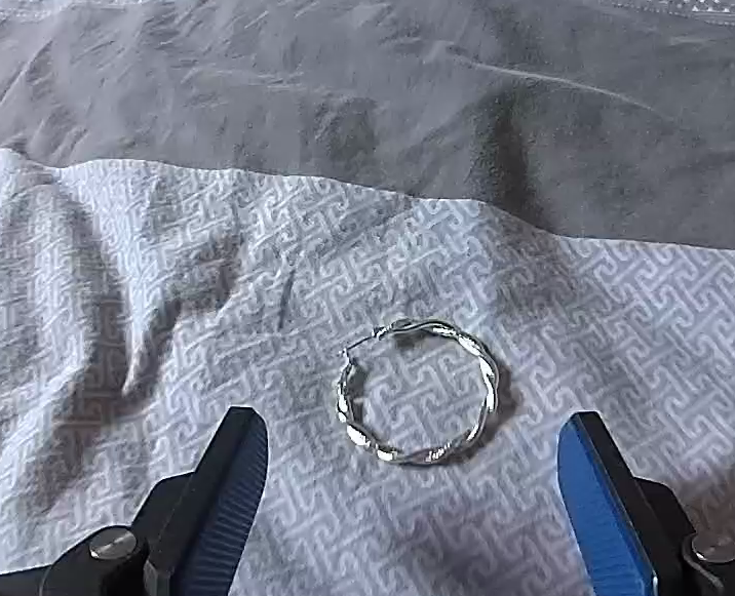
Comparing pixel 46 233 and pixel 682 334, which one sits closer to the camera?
pixel 682 334

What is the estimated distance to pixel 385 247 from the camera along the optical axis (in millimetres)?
180

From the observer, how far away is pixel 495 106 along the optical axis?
0.209m

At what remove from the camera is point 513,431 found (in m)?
0.143

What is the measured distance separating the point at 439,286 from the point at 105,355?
0.320ft

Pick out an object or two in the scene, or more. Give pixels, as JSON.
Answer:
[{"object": "smaller twisted hoop", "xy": [397, 451]}]

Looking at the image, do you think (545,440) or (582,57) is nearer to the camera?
(545,440)

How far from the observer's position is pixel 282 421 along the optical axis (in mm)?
153

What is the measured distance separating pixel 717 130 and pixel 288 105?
157 millimetres

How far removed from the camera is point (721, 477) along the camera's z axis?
125mm

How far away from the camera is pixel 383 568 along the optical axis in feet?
0.418

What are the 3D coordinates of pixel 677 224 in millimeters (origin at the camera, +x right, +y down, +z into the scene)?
(90, -21, 169)

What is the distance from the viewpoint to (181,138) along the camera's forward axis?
0.231 m

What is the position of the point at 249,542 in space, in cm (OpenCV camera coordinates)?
(-2.7, 5.6, 13.5)

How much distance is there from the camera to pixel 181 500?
0.090 meters

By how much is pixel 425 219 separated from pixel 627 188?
0.208 ft

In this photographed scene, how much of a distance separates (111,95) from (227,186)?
0.110 m

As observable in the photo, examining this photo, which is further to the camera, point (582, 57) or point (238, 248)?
point (582, 57)
